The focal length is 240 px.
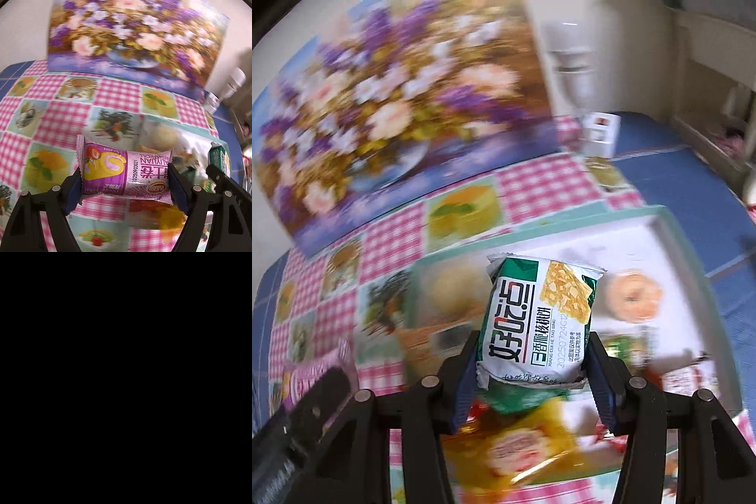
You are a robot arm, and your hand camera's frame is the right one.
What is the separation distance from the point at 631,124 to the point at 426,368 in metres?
0.524

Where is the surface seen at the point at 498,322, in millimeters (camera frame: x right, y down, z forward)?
(-3, 33, 108)

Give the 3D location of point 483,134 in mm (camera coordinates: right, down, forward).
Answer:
(-35, -184, 339)

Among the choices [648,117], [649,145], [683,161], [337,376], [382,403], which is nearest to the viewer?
[382,403]

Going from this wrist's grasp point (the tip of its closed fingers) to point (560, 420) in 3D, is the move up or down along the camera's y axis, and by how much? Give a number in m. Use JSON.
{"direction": "down", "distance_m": 0.083}

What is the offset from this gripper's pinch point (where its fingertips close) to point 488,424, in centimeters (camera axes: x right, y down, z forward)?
(-3.1, 8.6, 2.7)

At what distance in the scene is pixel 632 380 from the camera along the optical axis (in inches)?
2.66

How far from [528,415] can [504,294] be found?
10.8 centimetres

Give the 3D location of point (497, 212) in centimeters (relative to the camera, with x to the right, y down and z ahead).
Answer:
(-0.9, -5.2, 31.8)

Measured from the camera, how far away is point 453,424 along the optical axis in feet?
0.209

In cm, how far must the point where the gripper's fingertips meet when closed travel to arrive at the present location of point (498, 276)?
4.0

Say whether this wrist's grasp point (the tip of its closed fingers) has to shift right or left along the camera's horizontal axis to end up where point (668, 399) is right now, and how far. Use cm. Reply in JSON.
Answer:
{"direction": "right", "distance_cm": 4.2}

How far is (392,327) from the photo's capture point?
0.861 feet

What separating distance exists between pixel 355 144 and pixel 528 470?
1.526ft

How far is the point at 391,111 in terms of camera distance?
0.295 m

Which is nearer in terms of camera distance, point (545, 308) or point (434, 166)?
point (545, 308)

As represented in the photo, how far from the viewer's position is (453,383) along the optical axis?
0.254ft

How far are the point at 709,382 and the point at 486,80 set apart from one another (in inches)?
17.39

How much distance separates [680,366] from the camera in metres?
0.154

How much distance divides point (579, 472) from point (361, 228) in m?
0.488

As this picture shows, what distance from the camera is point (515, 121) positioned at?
33.1 cm

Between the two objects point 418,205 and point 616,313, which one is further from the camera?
point 418,205

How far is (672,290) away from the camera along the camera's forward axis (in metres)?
0.196

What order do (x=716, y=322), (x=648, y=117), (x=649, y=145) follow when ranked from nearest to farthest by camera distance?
(x=716, y=322) < (x=649, y=145) < (x=648, y=117)

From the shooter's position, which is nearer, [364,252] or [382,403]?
[382,403]

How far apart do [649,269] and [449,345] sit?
8.20 inches

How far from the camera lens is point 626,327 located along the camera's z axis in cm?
19.1
